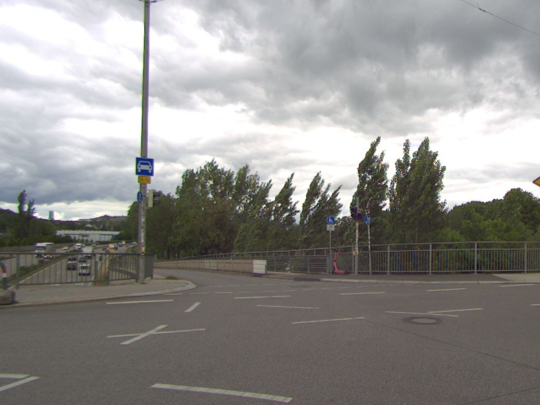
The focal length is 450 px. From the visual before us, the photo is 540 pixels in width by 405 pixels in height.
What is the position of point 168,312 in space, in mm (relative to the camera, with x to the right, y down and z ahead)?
(-2016, 2147, 9258)

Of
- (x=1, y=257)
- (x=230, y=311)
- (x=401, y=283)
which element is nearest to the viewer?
(x=230, y=311)

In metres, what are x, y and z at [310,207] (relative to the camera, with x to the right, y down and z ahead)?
(2.81, 0.30, 30.70)

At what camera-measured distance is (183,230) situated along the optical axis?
172ft

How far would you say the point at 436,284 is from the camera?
46.3 ft

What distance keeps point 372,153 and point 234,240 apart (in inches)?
971

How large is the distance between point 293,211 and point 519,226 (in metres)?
17.0

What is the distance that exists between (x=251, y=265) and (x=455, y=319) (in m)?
19.9

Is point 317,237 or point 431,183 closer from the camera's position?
point 431,183

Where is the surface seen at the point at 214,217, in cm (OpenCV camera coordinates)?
(-602, 169, 5126)

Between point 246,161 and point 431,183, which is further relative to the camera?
point 246,161

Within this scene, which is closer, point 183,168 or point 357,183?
point 357,183

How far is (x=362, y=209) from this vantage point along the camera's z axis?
935 inches

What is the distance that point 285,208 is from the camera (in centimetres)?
3633

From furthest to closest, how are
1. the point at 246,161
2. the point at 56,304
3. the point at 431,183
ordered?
the point at 246,161, the point at 431,183, the point at 56,304

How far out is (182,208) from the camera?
77713 millimetres

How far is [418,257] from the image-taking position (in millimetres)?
20287

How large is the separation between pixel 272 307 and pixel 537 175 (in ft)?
55.7

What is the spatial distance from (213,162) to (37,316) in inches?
2718

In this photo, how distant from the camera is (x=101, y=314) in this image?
367 inches

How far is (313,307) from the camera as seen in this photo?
31.7ft

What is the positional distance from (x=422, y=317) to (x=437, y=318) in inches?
11.2

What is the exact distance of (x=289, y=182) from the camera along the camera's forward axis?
120ft
